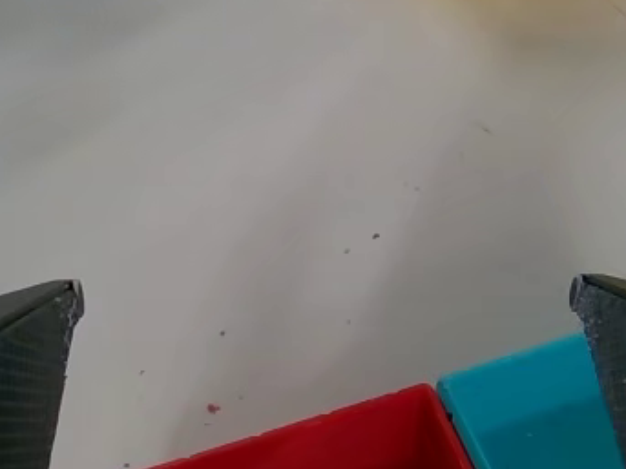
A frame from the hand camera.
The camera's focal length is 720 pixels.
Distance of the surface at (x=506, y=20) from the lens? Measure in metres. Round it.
0.30 metres.
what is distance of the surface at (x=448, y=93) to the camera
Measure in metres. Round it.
0.27 metres.
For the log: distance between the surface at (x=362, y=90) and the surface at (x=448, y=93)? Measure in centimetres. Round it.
3 centimetres.
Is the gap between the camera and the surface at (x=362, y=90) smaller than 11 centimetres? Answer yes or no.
No.
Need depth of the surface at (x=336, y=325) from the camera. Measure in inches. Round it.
8 inches.
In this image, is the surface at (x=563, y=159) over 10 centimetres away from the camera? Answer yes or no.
Yes.
